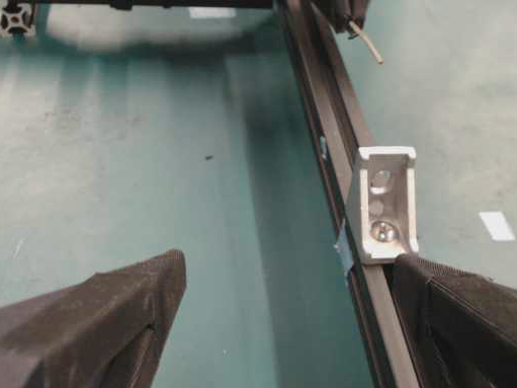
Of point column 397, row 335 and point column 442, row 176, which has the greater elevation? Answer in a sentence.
Point column 397, row 335 is higher.
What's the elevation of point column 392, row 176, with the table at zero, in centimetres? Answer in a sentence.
Its height is 5.4 centimeters.
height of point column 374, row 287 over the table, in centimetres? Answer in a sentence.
Its height is 3.6 centimeters.
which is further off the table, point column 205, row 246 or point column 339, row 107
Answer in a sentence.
It's point column 339, row 107.
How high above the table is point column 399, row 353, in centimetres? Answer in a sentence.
Its height is 3.5 centimeters.
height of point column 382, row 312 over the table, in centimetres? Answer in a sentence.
It's 3.5 centimeters up.
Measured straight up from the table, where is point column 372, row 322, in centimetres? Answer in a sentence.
Its height is 2.9 centimeters.
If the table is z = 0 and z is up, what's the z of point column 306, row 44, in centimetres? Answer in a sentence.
It's 3.6 centimeters up.
